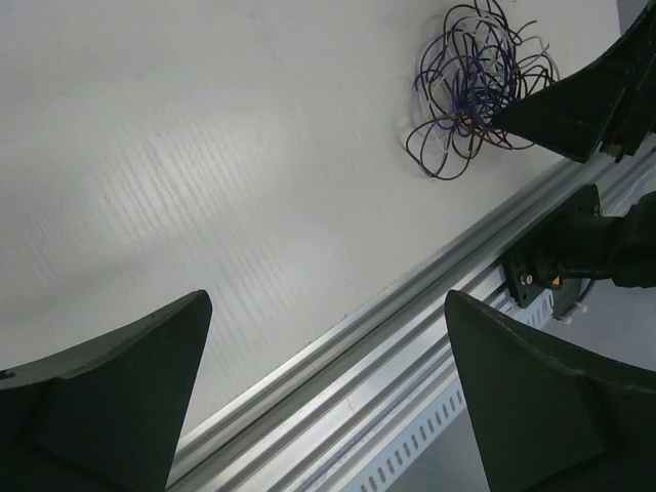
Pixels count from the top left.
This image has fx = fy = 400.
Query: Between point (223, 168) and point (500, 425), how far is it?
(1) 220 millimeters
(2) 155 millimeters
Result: (1)
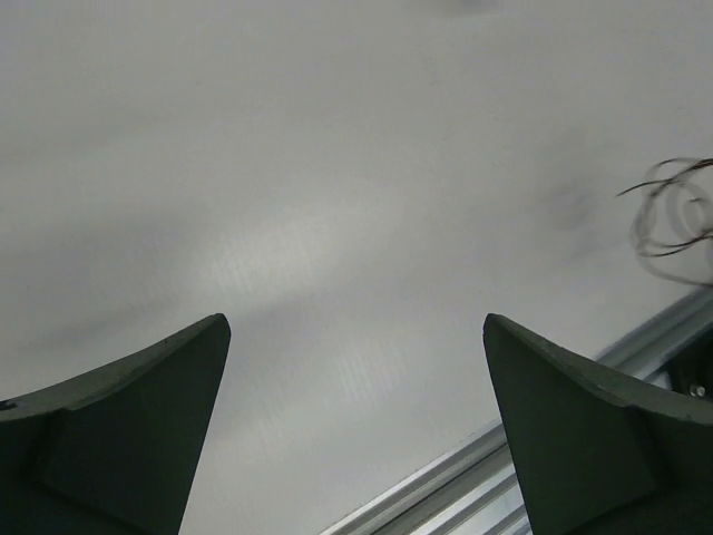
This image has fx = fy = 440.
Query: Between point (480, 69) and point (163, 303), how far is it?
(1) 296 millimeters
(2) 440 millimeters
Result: (1)
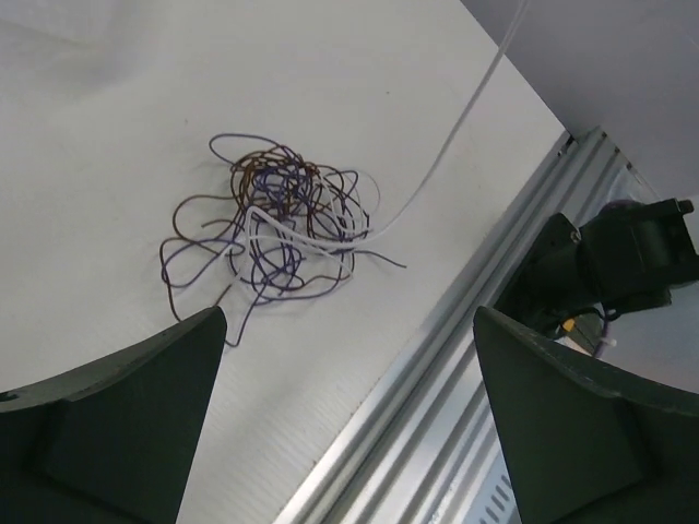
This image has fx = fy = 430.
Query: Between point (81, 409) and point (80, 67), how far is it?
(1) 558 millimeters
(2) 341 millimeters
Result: (2)
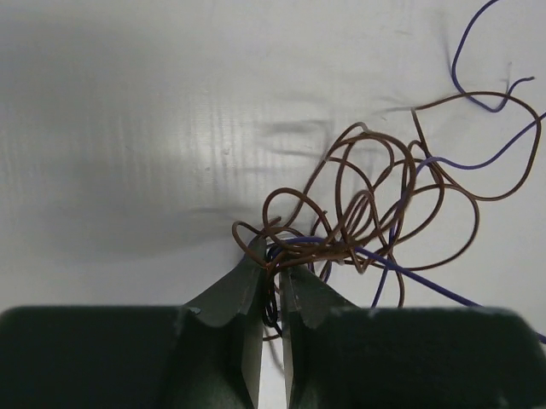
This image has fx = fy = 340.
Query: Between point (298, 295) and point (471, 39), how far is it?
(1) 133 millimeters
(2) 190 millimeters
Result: (2)
